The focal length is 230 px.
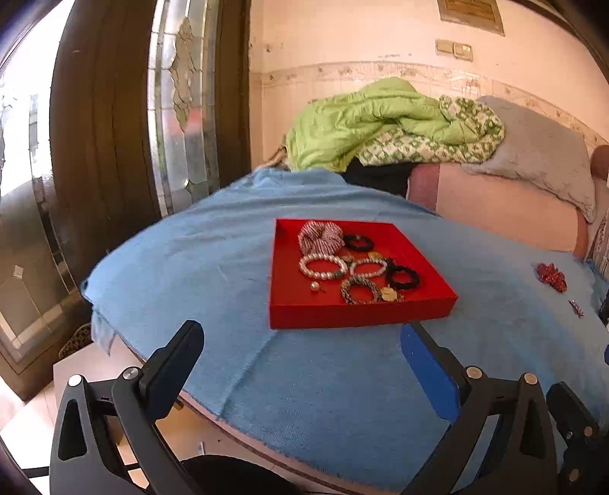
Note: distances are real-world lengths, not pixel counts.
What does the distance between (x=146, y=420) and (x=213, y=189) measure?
46.19 inches

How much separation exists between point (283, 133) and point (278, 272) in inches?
42.37

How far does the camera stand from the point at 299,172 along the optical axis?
2.543 ft

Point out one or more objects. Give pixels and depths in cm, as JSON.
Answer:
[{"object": "blue blanket", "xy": [213, 266], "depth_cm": 34.7}, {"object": "gold pendant", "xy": [388, 294], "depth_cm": 30.0}, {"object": "red tray", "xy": [362, 313], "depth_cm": 24.5}]

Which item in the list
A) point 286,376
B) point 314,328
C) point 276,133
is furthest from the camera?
point 276,133

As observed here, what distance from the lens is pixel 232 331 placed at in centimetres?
24.6

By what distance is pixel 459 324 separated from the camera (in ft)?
0.826

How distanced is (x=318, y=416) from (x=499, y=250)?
23.06 inches

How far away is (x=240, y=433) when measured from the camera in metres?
0.155

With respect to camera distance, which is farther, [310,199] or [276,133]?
[276,133]

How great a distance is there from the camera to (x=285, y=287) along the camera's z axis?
12.24 inches

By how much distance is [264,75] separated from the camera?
3.369ft

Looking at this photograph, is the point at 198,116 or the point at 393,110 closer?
the point at 393,110

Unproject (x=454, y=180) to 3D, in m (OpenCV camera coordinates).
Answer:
(0.493, -0.241, 0.619)

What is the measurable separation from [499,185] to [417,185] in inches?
12.07

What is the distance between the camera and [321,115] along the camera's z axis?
2.542 ft

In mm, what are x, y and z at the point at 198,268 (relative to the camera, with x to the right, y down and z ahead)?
(-164, 23, 341)

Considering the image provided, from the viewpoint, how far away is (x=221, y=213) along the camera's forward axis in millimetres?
513
